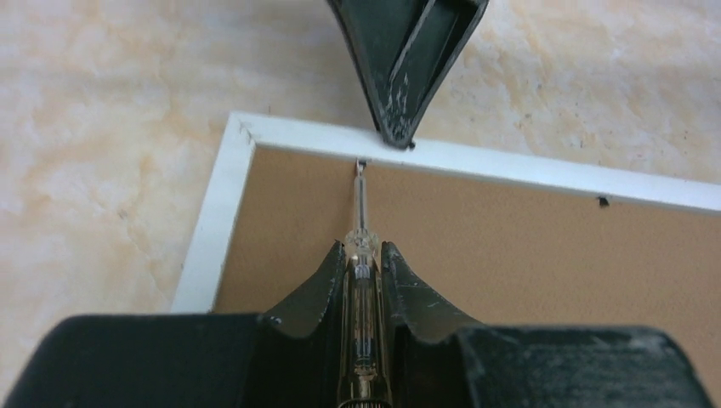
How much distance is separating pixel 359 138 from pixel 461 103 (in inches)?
3.50

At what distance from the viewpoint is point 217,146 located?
0.222 m

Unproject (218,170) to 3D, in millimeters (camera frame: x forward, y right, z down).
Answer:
(192, -77, -18)

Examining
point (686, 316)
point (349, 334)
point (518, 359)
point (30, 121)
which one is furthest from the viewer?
point (30, 121)

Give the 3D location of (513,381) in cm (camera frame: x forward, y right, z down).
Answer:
(3.1, 1.3, 1.5)

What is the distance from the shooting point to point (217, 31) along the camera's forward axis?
0.255 metres

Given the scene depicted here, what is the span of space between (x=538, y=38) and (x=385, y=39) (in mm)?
174

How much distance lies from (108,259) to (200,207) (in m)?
0.052

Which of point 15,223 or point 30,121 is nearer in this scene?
point 15,223

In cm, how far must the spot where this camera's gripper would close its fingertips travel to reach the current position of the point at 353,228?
4.6

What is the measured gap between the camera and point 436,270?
0.621 ft

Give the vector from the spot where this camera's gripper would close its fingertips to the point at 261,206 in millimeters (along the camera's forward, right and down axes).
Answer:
(41, -54, -18)

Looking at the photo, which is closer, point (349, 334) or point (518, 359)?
point (518, 359)

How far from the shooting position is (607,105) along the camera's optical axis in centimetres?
26.5

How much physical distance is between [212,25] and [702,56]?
382 mm

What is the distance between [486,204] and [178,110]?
0.639 feet

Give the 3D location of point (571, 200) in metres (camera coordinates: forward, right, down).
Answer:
(0.210, 0.118, -0.002)

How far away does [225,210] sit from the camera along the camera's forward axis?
0.185 metres

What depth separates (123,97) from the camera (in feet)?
0.750

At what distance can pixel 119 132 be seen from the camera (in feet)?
0.719

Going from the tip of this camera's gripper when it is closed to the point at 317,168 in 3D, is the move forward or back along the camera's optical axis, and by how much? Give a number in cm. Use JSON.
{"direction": "forward", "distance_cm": 5.2}

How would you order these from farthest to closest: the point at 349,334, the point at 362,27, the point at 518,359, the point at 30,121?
the point at 30,121, the point at 362,27, the point at 349,334, the point at 518,359

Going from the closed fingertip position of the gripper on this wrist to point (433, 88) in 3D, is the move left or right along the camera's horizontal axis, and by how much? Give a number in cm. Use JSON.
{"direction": "right", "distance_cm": 3.4}

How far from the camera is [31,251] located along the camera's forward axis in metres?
0.190

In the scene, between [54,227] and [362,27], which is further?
[54,227]

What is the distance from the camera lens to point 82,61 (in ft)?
0.773

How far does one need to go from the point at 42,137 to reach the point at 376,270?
0.220m
